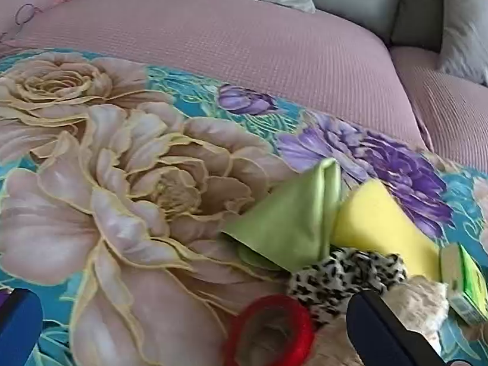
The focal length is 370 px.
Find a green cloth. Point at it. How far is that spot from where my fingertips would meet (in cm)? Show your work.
Where the fingertips would meet: pixel (191, 284), depth ≈ 13.1 cm
Green cloth: pixel (287, 229), depth ≈ 24.1 cm
Ahead = object depth − fingertip depth = 24.1 − 13.1 = 11.0 cm
Right of the fingertips ≈ 6.5 cm
Down from the fingertips ≈ -0.8 cm
Straight-line distance = √(ahead² + right² + down²) = √(11.0² + 6.5² + (-0.8)²) = 12.8 cm
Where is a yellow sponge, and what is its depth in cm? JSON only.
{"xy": [370, 221], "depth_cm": 23.1}
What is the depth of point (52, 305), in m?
0.218
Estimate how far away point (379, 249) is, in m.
0.220
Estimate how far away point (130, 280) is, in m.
0.241
